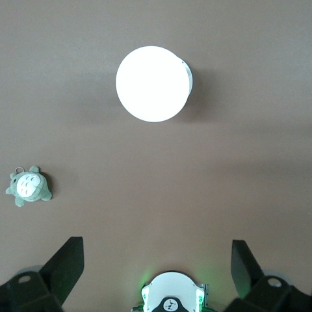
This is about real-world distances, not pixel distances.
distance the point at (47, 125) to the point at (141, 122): 249 mm.
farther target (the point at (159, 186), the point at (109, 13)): The point at (159, 186).
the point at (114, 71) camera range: 617 mm.
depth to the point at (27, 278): 108 mm.
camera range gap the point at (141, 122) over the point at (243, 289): 522 mm.
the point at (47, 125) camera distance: 672 mm.
